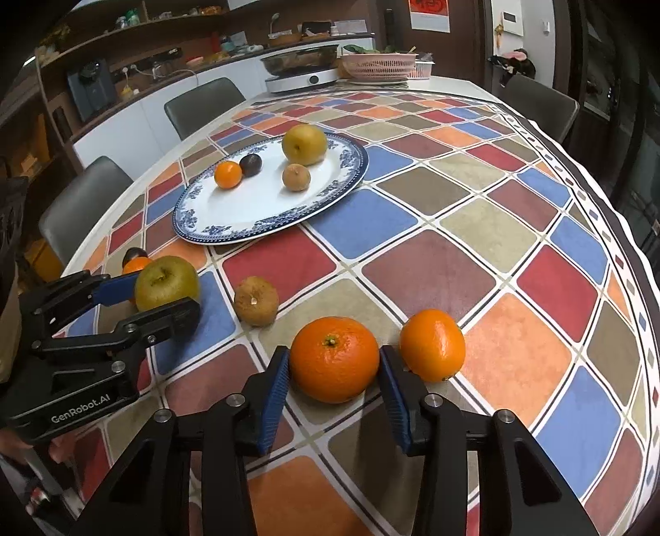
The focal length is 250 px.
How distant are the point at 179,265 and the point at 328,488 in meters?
0.151

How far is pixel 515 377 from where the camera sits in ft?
0.348

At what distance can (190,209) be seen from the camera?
234 millimetres

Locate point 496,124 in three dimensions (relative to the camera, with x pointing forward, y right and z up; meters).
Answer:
(0.331, 0.301, 0.296)

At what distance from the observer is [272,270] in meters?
0.174

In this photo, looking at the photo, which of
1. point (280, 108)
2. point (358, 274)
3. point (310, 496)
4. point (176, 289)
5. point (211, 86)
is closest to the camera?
point (310, 496)

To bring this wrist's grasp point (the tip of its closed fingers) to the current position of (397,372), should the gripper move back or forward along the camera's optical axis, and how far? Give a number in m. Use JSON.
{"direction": "back", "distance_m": 0.034}

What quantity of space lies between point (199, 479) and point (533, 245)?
0.279 m

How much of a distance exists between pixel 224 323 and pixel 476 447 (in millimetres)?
153

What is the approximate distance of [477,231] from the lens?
17.2 centimetres

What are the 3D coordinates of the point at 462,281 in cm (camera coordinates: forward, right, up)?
(14.8, 8.2, 0.2)

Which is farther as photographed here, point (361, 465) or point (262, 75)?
point (262, 75)

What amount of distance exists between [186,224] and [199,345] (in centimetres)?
13.2

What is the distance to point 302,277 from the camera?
16.7 cm

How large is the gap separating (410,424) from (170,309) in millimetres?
128

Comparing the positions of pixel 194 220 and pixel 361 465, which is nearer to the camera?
pixel 361 465

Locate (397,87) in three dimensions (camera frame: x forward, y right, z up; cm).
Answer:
(54.1, 17.9, 55.2)

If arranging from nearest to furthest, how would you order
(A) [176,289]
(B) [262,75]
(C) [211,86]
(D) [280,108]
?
(A) [176,289], (D) [280,108], (C) [211,86], (B) [262,75]

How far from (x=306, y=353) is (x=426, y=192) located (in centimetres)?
17.9

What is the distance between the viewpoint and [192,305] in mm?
131

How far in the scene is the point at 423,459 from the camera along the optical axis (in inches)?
3.65

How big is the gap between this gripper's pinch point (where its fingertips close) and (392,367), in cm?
3.8

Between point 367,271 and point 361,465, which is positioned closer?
point 361,465

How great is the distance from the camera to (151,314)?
10.8 centimetres

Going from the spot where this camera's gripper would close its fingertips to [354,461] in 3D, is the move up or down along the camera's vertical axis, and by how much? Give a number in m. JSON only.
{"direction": "down", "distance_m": 0.046}

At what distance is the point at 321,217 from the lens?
20.2 cm

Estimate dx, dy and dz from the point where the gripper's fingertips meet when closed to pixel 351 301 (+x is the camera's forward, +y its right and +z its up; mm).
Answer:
(21, 10, 26)
